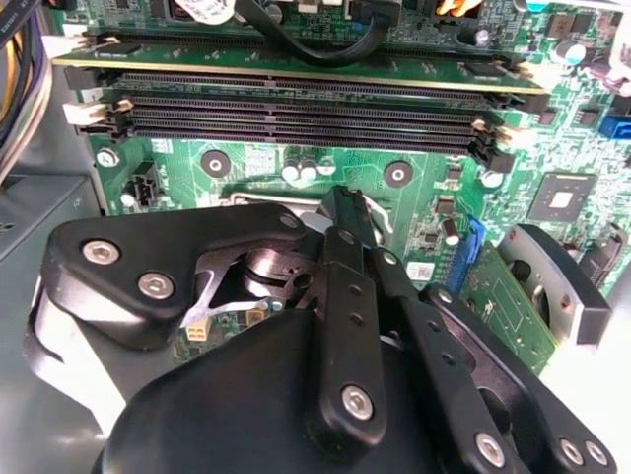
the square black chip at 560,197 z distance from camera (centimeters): 16.5
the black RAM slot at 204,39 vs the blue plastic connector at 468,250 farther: blue plastic connector
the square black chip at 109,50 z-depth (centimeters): 11.0
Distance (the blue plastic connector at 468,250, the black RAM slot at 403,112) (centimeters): 6.7
